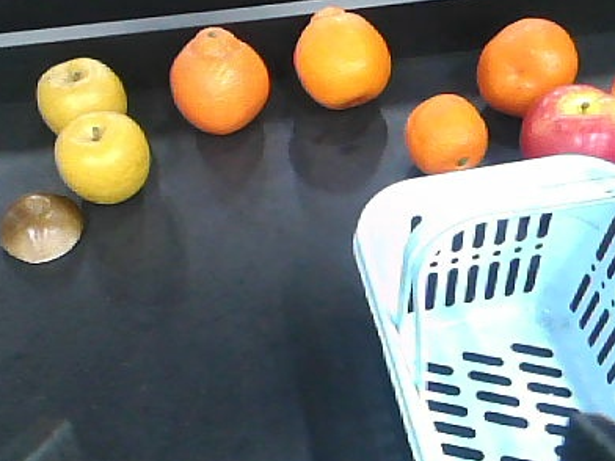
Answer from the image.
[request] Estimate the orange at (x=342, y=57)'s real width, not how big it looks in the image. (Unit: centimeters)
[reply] 9.5 cm
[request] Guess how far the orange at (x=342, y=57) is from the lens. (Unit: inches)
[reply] 28.5 in
